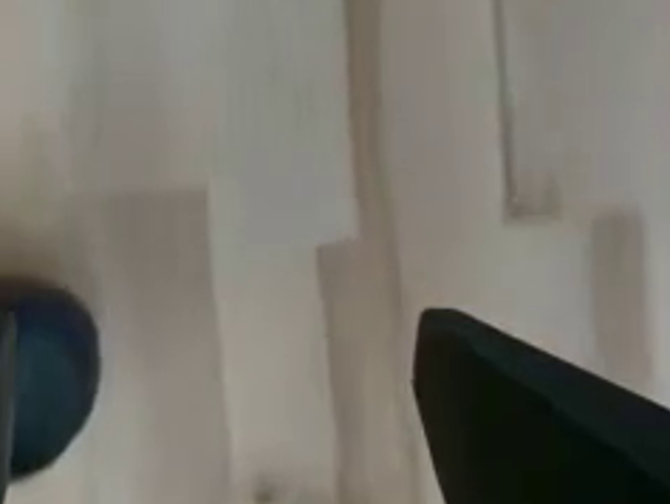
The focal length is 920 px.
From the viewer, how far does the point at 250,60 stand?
0.852ft

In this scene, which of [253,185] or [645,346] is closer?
[253,185]

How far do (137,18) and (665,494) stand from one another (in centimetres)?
21.2

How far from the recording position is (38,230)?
25.2 cm

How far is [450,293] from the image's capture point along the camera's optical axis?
0.934ft

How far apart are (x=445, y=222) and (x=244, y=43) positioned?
7.8cm

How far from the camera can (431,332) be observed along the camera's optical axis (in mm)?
107

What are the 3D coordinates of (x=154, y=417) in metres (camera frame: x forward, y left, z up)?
(0.268, 0.053, -0.048)

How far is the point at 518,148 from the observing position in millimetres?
283

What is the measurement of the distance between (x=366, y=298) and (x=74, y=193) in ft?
0.30

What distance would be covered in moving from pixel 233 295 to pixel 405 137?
6.8cm

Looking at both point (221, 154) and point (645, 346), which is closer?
point (221, 154)

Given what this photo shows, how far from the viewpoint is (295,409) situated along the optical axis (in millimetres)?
278

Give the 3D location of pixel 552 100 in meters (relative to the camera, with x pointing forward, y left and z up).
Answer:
(0.283, -0.061, 0.044)

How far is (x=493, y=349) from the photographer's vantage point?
98 mm

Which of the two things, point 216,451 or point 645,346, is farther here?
point 645,346

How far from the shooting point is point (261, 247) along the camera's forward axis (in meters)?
0.27

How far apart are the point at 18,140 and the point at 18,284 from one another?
0.04m

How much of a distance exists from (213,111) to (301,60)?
0.03 metres

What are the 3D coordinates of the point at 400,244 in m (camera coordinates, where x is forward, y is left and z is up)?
(0.279, -0.018, 0.002)

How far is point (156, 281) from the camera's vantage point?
0.26 metres
